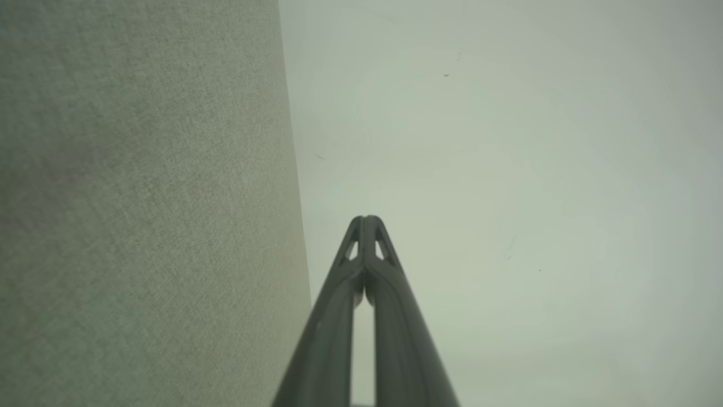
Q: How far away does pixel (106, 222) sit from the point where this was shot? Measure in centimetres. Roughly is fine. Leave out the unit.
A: 10
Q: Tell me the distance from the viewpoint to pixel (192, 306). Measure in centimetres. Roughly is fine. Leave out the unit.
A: 16
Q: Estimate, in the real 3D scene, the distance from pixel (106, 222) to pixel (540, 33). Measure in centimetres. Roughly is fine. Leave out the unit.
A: 57
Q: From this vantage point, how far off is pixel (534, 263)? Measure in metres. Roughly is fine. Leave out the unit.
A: 0.71
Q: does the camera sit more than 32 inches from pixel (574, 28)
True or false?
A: False.
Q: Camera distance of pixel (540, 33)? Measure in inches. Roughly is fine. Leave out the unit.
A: 17
